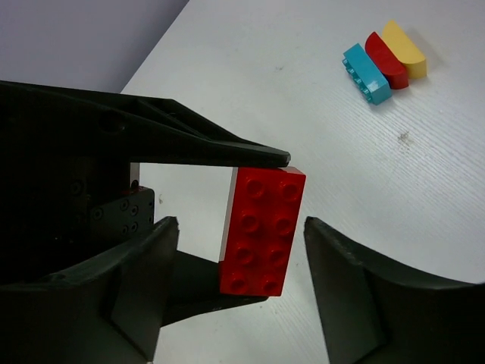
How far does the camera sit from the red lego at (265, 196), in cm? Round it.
13
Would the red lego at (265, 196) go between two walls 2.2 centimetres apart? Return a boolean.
False
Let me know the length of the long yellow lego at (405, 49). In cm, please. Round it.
7
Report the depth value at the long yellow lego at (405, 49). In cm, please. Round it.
30
